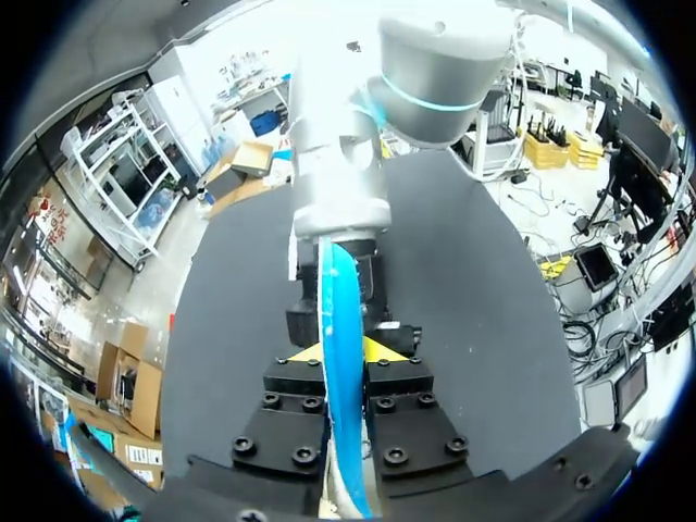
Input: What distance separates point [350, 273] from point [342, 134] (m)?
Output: I'd say 0.15 m.
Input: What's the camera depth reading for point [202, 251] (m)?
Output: Its depth is about 0.49 m.
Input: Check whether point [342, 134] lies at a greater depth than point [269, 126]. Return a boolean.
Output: False
